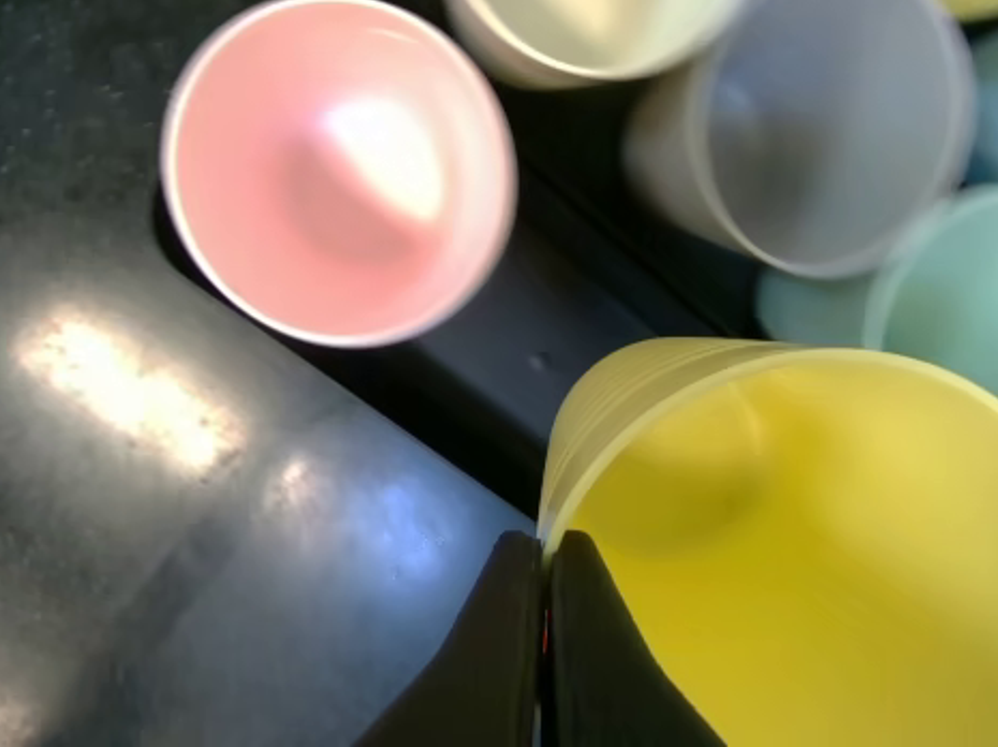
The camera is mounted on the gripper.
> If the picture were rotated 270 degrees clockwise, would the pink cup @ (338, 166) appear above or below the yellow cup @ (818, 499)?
below
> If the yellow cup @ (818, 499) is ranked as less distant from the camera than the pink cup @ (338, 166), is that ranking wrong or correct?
correct
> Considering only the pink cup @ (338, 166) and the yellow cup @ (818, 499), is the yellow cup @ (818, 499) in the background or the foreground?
the foreground
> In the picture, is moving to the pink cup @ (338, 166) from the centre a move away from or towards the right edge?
away from
